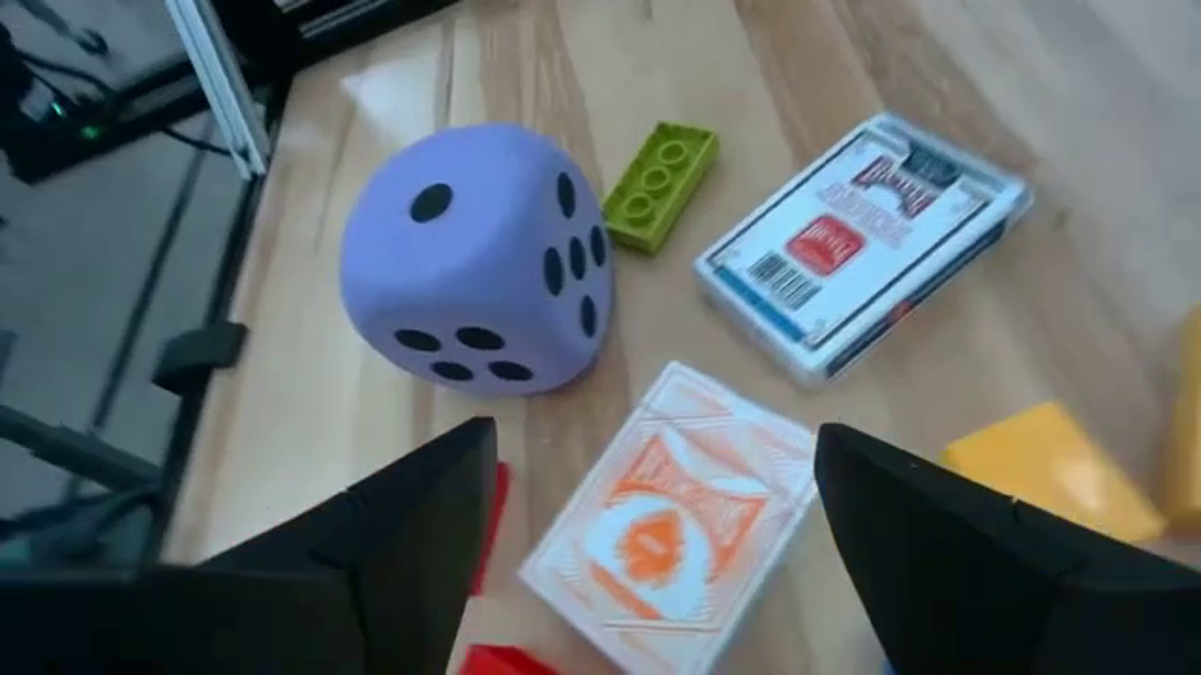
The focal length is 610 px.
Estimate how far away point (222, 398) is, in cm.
32.8
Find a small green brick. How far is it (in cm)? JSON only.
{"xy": [659, 184], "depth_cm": 27.7}
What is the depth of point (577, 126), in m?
0.331
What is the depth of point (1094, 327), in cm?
19.6
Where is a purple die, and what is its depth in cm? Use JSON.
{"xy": [479, 259], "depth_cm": 19.4}
